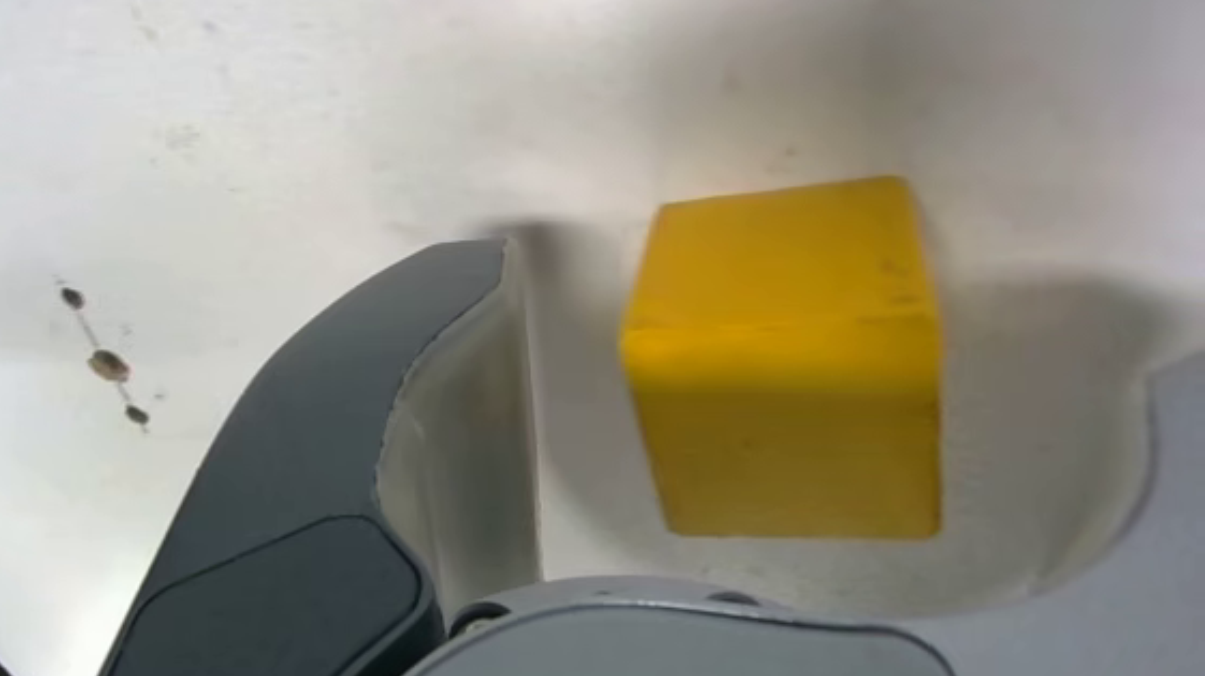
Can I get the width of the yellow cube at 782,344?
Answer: Just about 4.0 centimetres.
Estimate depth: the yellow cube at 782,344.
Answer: 10.9 centimetres.
